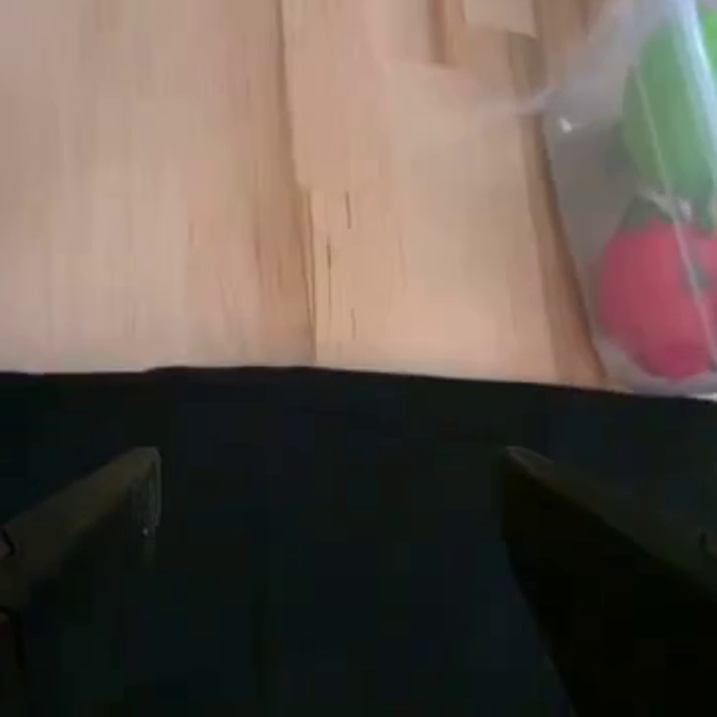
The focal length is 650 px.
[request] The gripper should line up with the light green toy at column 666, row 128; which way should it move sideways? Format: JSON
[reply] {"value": "right"}
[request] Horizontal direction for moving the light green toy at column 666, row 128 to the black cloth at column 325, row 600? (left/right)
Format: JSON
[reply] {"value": "left"}
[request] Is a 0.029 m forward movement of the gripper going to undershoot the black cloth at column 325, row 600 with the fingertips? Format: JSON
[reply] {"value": true}
